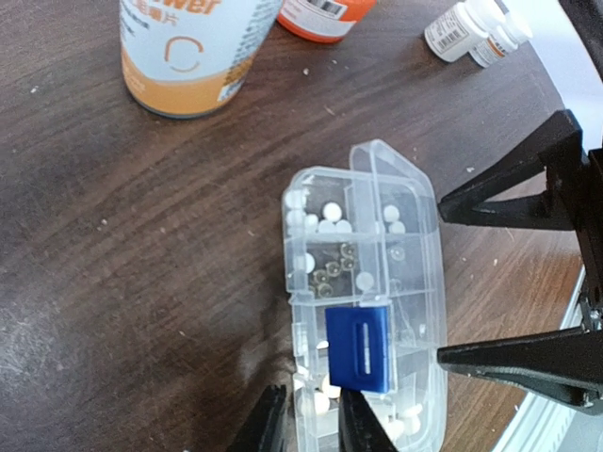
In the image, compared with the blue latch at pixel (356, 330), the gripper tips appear lower.
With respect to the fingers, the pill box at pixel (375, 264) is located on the right.
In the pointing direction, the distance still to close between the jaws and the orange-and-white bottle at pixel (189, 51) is 1.1 inches.
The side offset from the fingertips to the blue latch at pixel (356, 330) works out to 0.5 inches to the right.
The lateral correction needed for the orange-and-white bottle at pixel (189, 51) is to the left.
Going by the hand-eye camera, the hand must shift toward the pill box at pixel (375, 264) up.
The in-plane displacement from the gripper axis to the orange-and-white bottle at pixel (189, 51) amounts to 1.4 inches to the left and 4.1 inches up.
